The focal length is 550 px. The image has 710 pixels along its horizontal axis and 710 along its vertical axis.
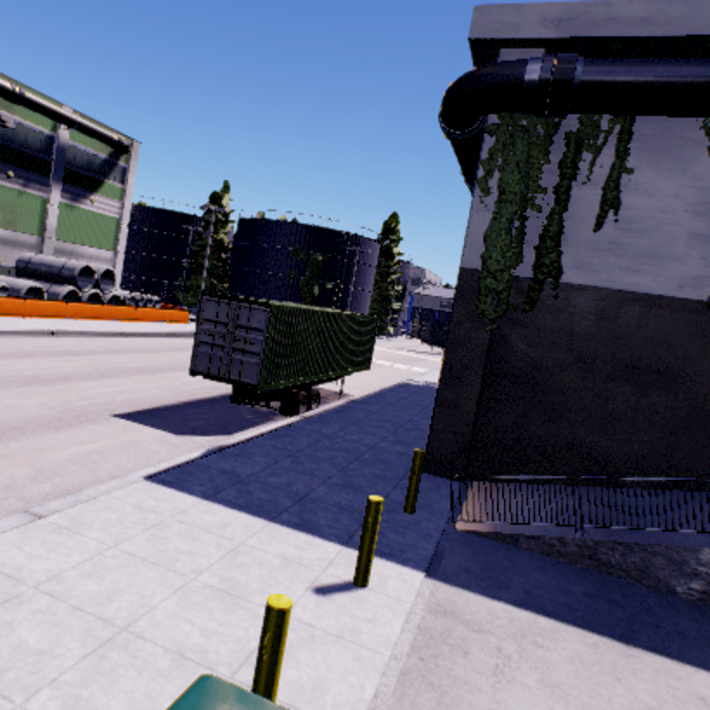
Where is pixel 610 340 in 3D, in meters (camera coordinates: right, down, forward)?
(5.57, -0.35, 12.73)

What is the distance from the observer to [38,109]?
35850mm

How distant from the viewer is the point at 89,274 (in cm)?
3765

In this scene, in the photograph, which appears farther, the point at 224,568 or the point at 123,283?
the point at 123,283

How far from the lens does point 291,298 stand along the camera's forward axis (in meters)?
63.6

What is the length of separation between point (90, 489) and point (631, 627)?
26.7 ft

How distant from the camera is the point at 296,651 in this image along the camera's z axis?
19.1ft

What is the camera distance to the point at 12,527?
23.1 ft

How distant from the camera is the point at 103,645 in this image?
17.3 ft

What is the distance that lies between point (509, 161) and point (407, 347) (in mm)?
58460

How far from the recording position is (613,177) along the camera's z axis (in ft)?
41.0

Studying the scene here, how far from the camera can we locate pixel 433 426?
13.4 meters

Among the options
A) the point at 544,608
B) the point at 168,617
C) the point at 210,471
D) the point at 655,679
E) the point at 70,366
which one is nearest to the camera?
the point at 168,617

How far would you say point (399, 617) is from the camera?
6906 mm

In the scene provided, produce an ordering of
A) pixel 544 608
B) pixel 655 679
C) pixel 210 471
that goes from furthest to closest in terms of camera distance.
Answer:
1. pixel 210 471
2. pixel 544 608
3. pixel 655 679

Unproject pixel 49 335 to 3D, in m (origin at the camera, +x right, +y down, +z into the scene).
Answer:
(-14.97, -0.98, 25.91)

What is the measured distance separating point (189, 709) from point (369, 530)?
13.7ft

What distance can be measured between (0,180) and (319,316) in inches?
1224

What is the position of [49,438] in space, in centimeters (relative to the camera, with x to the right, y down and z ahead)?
(-660, 180, 1149)

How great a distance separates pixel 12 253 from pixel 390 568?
4033cm

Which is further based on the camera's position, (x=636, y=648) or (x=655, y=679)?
(x=636, y=648)

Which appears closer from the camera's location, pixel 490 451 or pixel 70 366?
pixel 490 451

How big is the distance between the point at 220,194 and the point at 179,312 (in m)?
30.3
